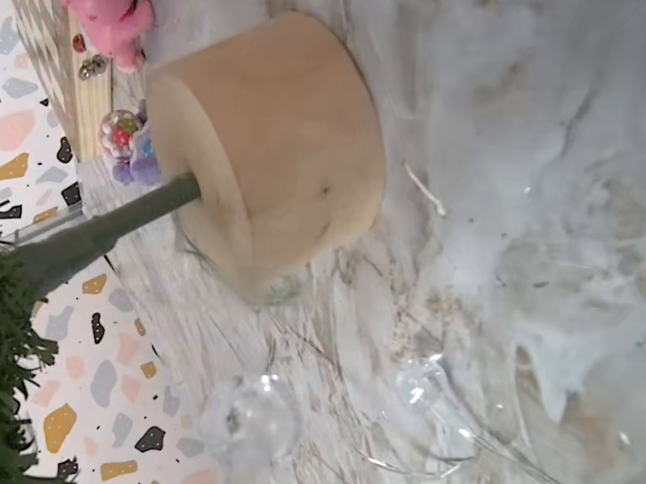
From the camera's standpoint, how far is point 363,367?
26.1 cm

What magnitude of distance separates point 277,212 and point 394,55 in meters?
0.048

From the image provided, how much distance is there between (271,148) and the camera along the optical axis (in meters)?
0.177

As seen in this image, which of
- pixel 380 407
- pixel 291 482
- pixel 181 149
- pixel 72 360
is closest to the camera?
pixel 181 149

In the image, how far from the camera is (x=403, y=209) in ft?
0.648

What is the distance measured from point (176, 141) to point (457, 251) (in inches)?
3.66

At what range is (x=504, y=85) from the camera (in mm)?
151

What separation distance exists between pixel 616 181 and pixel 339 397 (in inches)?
7.24

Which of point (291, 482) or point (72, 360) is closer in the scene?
point (291, 482)

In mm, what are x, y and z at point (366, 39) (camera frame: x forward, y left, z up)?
(185, -10, 51)

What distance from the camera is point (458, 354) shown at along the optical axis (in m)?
0.201

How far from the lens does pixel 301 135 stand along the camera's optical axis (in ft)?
0.596

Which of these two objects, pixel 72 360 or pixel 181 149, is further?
pixel 72 360

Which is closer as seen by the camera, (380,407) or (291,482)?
(380,407)

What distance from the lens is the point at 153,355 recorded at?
0.827 meters

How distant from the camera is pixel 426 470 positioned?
0.248 meters

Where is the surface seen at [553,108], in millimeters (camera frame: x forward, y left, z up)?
(143, -45, 24)

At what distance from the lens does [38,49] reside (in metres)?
0.455

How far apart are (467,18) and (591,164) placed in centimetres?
4.1

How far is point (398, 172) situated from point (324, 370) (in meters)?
0.132

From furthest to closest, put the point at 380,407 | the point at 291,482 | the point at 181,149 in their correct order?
the point at 291,482 > the point at 380,407 > the point at 181,149

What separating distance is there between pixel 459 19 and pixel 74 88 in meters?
0.345

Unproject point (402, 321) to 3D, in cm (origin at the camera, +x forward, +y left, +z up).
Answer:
(22.3, -2.6, -2.7)
